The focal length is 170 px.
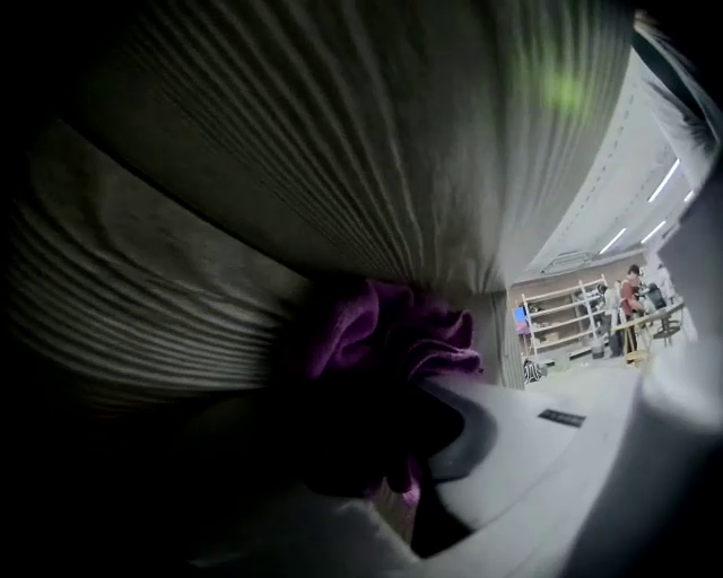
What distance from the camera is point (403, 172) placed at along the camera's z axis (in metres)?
0.034

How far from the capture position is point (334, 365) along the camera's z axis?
3.51 inches

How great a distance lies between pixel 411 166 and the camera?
0.111ft
